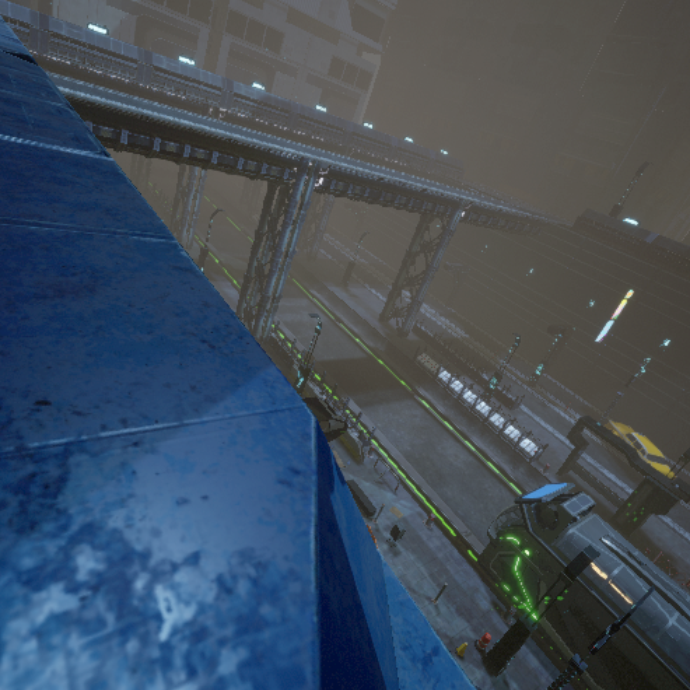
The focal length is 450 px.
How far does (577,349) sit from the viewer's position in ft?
130

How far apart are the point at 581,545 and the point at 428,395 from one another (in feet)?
47.4

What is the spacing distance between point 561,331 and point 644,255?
29.1 feet

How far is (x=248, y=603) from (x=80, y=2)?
202ft

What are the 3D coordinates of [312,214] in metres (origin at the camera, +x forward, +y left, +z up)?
(45.77, 3.43, 13.59)

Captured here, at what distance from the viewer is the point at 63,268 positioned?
1029 millimetres

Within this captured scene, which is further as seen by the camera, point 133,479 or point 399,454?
point 399,454

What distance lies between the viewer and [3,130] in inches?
71.8

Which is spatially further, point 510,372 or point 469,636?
point 510,372

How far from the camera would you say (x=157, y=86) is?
99.4 feet

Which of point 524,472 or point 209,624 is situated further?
point 524,472

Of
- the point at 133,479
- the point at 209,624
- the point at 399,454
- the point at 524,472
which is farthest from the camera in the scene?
the point at 524,472

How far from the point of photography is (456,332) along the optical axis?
43152 millimetres

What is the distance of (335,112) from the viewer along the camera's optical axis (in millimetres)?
66259

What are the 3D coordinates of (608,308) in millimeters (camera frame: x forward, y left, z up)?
(37683, -21569, 3087)

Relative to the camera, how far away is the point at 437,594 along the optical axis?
58.3 ft

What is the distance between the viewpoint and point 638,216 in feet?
172

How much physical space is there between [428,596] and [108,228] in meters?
19.3

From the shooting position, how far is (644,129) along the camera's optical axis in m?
47.5

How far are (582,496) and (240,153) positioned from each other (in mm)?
21007

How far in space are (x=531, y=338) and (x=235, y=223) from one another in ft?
113

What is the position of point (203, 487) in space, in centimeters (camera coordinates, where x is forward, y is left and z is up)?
(65, 20, -20)

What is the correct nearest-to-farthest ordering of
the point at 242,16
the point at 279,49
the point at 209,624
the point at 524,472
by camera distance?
the point at 209,624 → the point at 524,472 → the point at 242,16 → the point at 279,49
